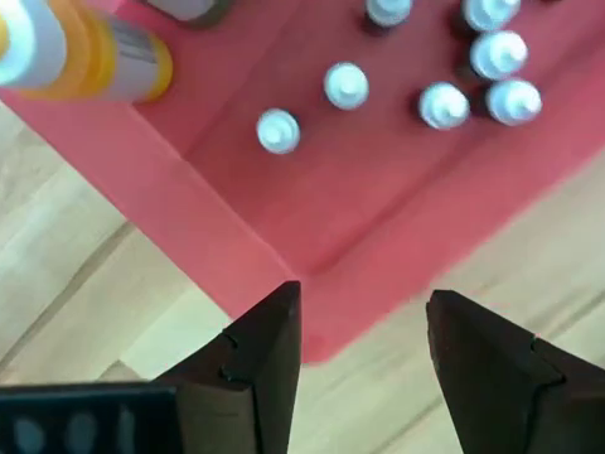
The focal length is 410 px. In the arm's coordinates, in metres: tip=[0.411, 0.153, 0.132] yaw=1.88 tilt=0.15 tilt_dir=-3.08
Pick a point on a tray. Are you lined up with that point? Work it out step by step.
Tray: at (342, 240)
Spot straight below the gripper: (343, 223)
Error right in the image ~ -0.001 m
Error up in the image ~ -0.010 m
Image right, in the arm's axes = (cos(yaw), sin(yaw)) = (cos(1.88), sin(1.88)) = (-0.304, 0.953)
Image up, in the arm's axes = (-sin(yaw), cos(yaw)) = (-0.953, -0.304)
Move = error right * image right + error up * image up = -0.001 * (-0.304, 0.953) + (-0.010) * (-0.953, -0.304) = (0.010, 0.002) m
Target = tip + move = (0.411, 0.153) + (0.010, 0.002) = (0.421, 0.155) m
Length of the move = sqrt(0.010**2 + 0.002**2) = 0.010 m
Lined up (within 0.02 m)? 0.010 < 0.02, so yes
